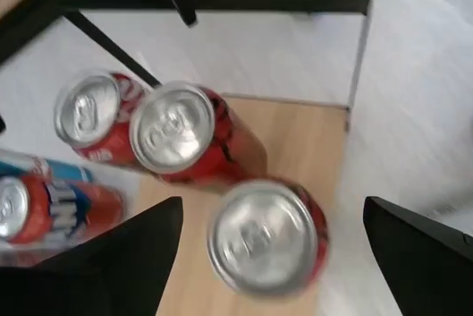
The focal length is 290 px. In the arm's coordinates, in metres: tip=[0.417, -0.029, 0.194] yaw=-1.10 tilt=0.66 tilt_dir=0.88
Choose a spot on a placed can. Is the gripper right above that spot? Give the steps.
Placed can: at (268, 234)
Spot straight below the gripper: (284, 213)
Gap right in the picture ≈ -0.008 m
Gap up in the picture ≈ -0.011 m
Picture right, in the arm's axes = (cos(yaw), sin(yaw)) = (cos(-1.10), sin(-1.10)) = (0.454, -0.891)
Picture up, in the arm's axes = (-sin(yaw), cos(yaw)) = (0.891, 0.454)
Move = gap right × picture right + gap up × picture up = -0.008 × (0.454, -0.891) + (-0.011) × (0.891, 0.454) = (-0.013, 0.002) m
Target = tip + move = (0.417, -0.029) + (-0.013, 0.002) = (0.404, -0.027) m
Distance to move = √((-0.013)² + 0.002²) = 0.013 m
Lined up (within 0.02 m)? 0.013 < 0.02, so yes
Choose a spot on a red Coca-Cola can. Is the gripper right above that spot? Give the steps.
Red Coca-Cola can: at (101, 97)
Spot straight below the gripper: (284, 213)
Gap right in the picture ≈ -0.116 m
Gap up in the picture ≈ 0.076 m
Picture right, in the arm's axes = (cos(yaw), sin(yaw)) = (cos(-1.10), sin(-1.10)) = (0.454, -0.891)
Picture up, in the arm's axes = (-sin(yaw), cos(yaw)) = (0.891, 0.454)
Move = gap right × picture right + gap up × picture up = -0.116 × (0.454, -0.891) + 0.076 × (0.891, 0.454) = (0.015, 0.138) m
Target = tip + move = (0.417, -0.029) + (0.015, 0.138) = (0.432, 0.109) m
Distance to move = √(0.015² + 0.138²) = 0.139 m
Lined up (within 0.02 m)? 0.139 ≥ 0.02, so no
